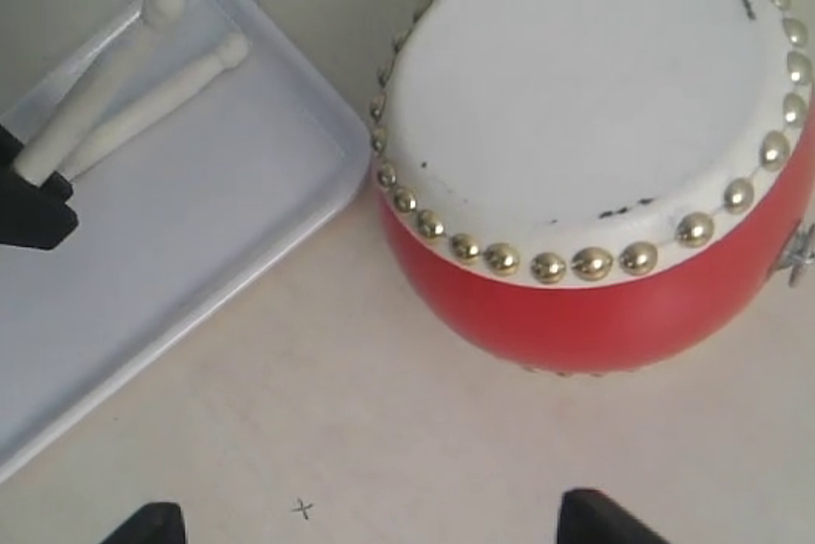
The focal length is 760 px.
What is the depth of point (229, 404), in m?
0.335
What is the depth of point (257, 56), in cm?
39.2
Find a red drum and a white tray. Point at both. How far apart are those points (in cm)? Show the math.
Red drum: pixel (608, 319), depth ≈ 21.7 cm
White tray: pixel (162, 295), depth ≈ 36.4 cm
Difference across the image ≈ 16.5 cm
Depth difference = 36.4 - 21.7 = 14.7 cm
Straight-line distance = √(difference across the image² + depth difference²) = √(16.5² + 14.7²) = 22.1 cm
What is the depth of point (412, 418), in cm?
30.5
